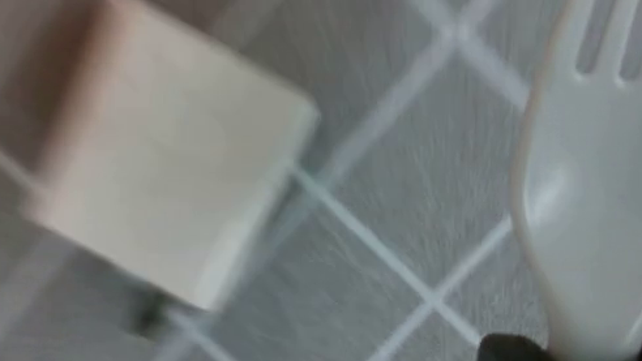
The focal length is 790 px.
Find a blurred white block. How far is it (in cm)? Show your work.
Pixel: (175, 170)
Edge pixels: (110, 261), (221, 45)
Span in pixels = sqrt((221 - 110)**2 + (261 - 45)**2) = 243 px
Actual span ~ 6.1 cm
Depth = focal length * actual span / span in pixels = 790 * 6.1 / 243 = 19.8 cm
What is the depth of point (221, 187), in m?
0.20
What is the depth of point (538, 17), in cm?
21.2
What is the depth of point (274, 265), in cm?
22.9
